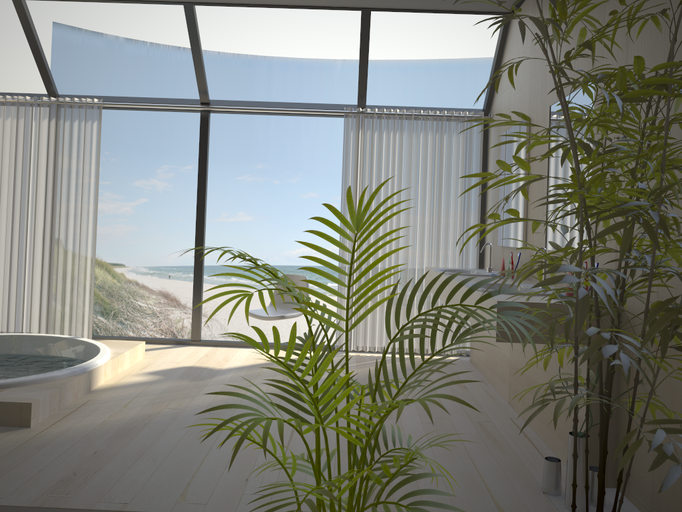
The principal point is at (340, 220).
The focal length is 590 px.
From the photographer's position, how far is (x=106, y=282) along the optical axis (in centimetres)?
1416

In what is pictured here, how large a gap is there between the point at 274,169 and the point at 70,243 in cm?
1047

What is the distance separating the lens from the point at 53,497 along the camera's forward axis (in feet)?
7.32

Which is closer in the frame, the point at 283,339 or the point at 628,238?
the point at 628,238

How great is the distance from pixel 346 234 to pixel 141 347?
3.75 metres

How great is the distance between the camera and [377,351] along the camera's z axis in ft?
16.8

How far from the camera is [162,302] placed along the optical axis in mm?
14761

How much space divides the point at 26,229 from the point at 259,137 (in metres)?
10.6

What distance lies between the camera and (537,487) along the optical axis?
249cm

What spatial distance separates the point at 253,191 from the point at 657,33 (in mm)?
13513

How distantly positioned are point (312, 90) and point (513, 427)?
1318 cm

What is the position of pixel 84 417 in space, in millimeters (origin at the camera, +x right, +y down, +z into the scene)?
(-1372, 1052, 3151)

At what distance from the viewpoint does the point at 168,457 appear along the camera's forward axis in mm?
2663

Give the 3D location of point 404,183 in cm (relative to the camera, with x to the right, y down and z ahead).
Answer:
(55, -32, 507)

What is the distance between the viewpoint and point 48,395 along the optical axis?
10.3ft

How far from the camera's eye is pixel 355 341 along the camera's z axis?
16.5ft

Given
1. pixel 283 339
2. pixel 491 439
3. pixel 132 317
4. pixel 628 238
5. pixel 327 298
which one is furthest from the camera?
pixel 283 339

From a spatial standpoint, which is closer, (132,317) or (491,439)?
(491,439)

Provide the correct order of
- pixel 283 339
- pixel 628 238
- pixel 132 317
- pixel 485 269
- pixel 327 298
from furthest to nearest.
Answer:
pixel 283 339, pixel 132 317, pixel 485 269, pixel 327 298, pixel 628 238

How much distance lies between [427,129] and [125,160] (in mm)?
11122

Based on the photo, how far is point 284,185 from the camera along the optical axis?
15.4 meters

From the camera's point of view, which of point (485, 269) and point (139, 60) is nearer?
point (485, 269)

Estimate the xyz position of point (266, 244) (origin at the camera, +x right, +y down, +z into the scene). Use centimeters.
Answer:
(-195, 62, 1538)
